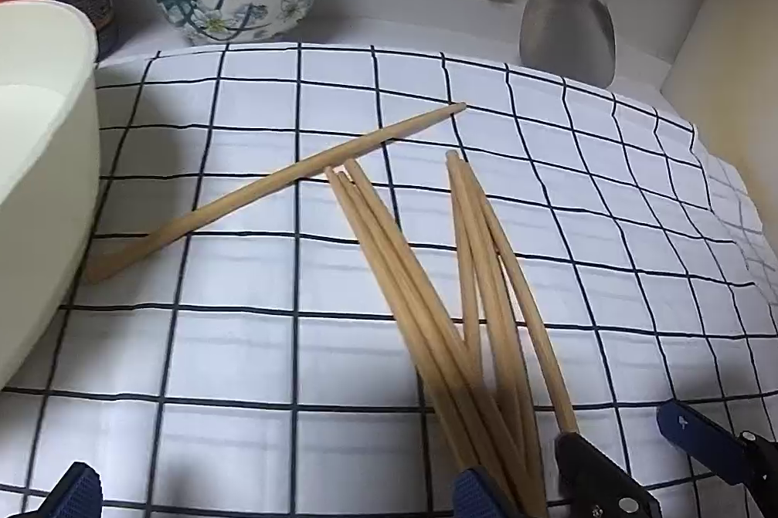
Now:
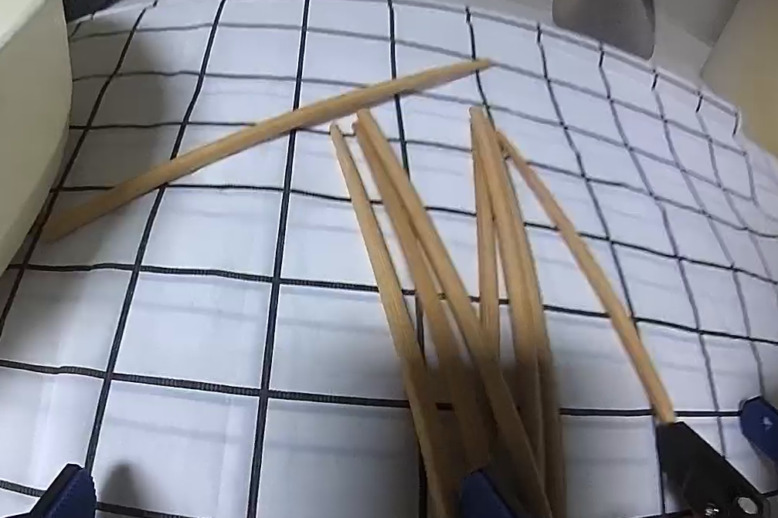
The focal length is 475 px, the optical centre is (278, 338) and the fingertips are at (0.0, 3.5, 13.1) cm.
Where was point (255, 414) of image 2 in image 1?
[288, 425]
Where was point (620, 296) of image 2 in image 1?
[582, 309]
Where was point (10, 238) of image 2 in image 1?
[61, 282]
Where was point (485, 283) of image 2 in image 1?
[467, 307]
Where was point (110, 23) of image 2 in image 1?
[119, 74]
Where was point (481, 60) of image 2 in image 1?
[456, 104]
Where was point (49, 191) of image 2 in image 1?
[88, 238]
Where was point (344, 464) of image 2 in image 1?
[365, 460]
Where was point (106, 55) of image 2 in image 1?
[119, 107]
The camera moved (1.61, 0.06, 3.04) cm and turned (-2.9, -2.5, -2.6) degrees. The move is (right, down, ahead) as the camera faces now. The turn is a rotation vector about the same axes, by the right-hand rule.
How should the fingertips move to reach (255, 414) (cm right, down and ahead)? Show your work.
Same point in image 1: (288, 425)
Lens distortion: small
Without the rotation = (288, 425) rotated by (2.9, 2.5, 2.6) degrees = (305, 401)
Disparity in x = 305 - 255 = 50 px
Pixels from centre = 305 - 278 = 27 px
Depth = (focal length * move right - pixels from centre * move ahead) / disparity = (475 * 1.61 - 27 * 3.04) / 50 = (764.75 - 82.08) / 50 = 682.67 / 50 = 13.7 cm
Right of the camera = (x - centre x) * depth / focal length = (255 - 278) * 13.7 / 475 = -0.7 cm
Down from the camera = (y - centre y) * depth / focal length = (414 - 338) * 13.7 / 475 = 2.2 cm
Offset = (right, down, depth) - fingertips = (-0.7, 2.2, 13.7) - (0.0, 3.5, 13.1) = (-0.7, -1.3, 0.6) cm
Is that point where the fingertips would close? maybe
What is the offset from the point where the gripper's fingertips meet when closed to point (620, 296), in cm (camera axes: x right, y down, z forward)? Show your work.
Same point in image 1: (582, 309)
Lens distortion: too large to triangulate
Depth ~ 15.5 cm
Right of the camera ~ 13.8 cm
Down from the camera ~ -1.7 cm
Offset = (right, down, depth) - fingertips = (13.8, -1.7, 15.5) - (0.0, 3.5, 13.1) = (13.8, -5.2, 2.4) cm
Is that point where the fingertips would close? no
